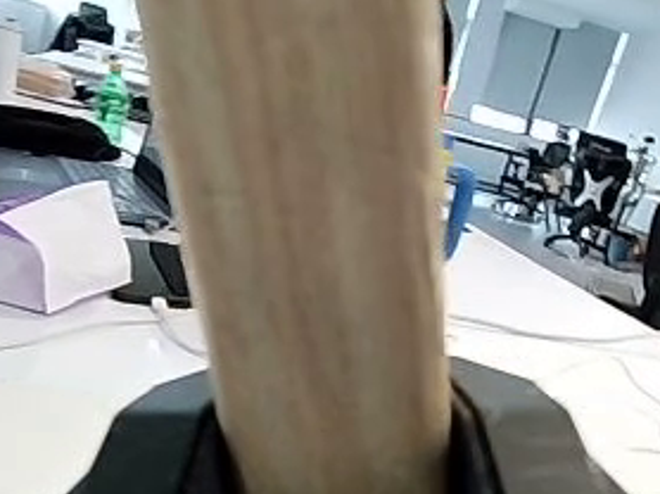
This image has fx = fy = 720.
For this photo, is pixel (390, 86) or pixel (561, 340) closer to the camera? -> Pixel (390, 86).
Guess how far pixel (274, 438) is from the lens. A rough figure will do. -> 3 inches.
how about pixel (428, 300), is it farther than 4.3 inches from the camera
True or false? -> False.
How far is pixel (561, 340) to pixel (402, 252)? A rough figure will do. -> 30 inches.
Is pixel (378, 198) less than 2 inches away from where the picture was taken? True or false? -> False.
